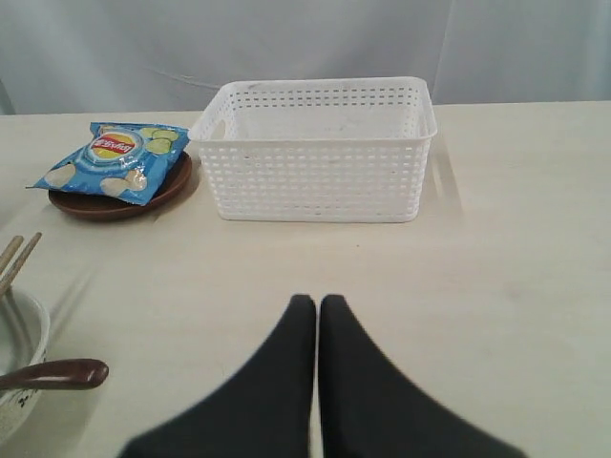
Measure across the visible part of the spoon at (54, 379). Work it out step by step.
Physical size ≈ 1.4 cm
Edge pixels: (54, 361), (54, 389)
Apparent size = 389 − 361 = 28 px
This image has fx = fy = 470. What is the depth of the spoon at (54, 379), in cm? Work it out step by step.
Depth = focal length × physical size ÷ apparent size = 470 × 1.4 ÷ 28 = 23.5 cm
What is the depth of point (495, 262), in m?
0.39
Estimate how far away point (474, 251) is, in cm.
40.1
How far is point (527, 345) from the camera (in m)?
0.32
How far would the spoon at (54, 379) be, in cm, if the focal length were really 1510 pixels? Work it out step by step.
Depth = focal length × physical size ÷ apparent size = 1510 × 1.4 ÷ 28 = 75.5 cm
